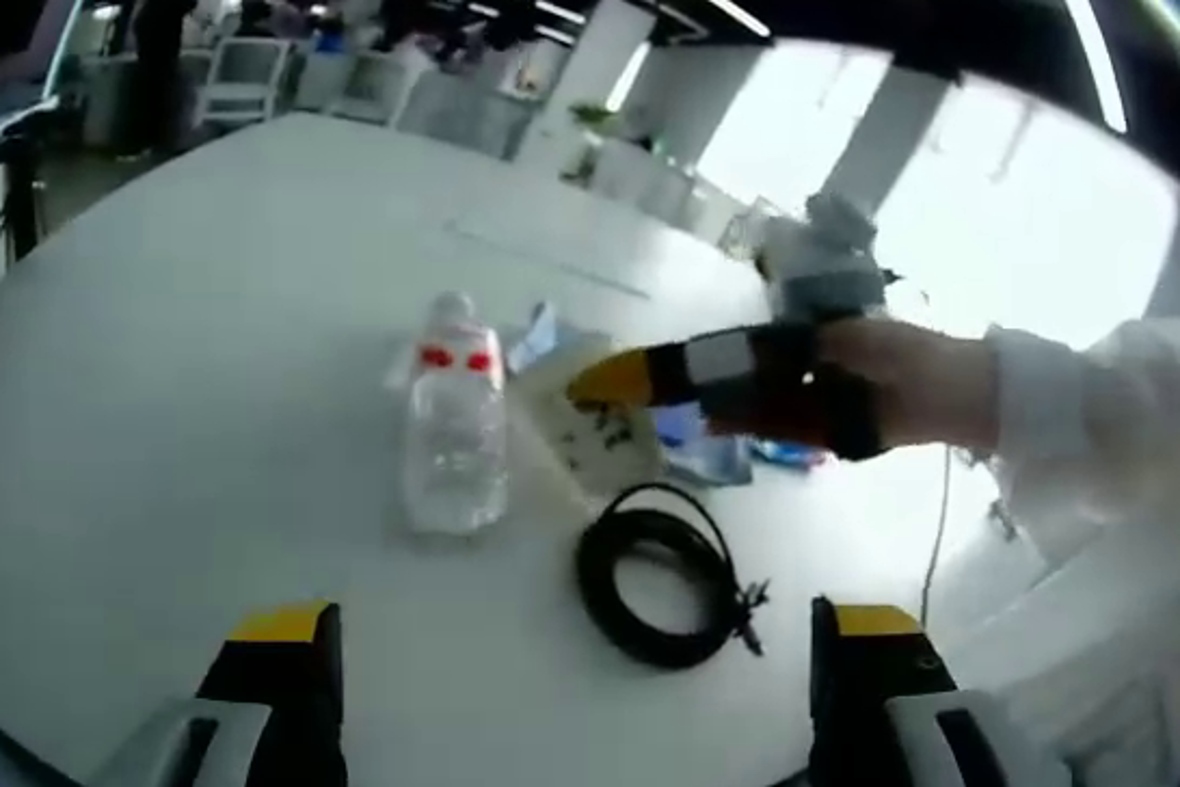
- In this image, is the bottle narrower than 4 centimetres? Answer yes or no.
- no
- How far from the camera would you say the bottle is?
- 22.5 centimetres
